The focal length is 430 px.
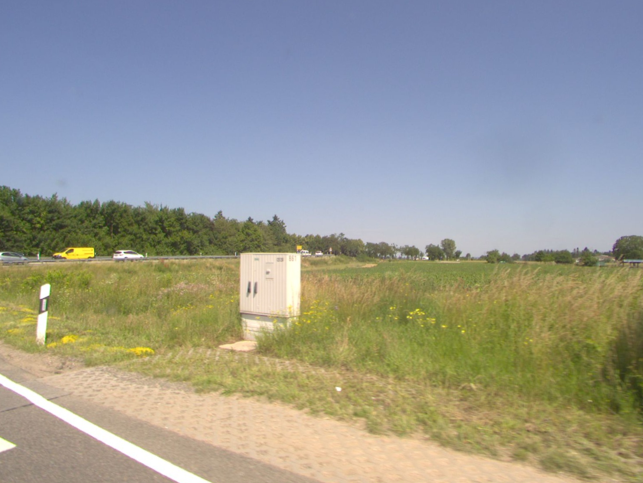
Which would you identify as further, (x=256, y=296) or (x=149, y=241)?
(x=149, y=241)

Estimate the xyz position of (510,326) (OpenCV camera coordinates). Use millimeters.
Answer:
(2794, 1206, 6257)

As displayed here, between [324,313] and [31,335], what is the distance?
5.26 metres

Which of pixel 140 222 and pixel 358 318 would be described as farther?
pixel 140 222

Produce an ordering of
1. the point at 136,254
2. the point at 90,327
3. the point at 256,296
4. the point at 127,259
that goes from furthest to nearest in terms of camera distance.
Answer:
1. the point at 136,254
2. the point at 127,259
3. the point at 90,327
4. the point at 256,296

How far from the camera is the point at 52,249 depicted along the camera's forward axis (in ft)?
211

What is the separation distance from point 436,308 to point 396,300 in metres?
0.95

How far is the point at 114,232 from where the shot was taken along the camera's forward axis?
259 ft

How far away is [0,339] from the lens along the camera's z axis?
7.54m

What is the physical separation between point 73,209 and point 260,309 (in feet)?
248

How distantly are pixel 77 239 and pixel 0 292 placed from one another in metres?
58.2

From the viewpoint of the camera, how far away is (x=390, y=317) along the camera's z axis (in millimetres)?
7452

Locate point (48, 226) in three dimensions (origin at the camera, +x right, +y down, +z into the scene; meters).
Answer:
(-41.38, -2.13, 65.41)

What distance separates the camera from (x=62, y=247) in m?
65.6

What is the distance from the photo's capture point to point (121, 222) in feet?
253

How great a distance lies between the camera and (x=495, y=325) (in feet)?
20.6

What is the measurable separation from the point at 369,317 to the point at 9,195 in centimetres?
7264

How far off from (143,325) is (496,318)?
637 cm

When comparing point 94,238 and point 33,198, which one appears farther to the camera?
point 94,238

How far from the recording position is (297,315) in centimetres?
737

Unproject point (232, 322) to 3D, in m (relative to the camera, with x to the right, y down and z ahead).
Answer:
(-1.64, 1.44, 7.90)

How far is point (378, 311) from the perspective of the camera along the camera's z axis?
8.03m

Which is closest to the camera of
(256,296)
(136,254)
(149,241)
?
(256,296)
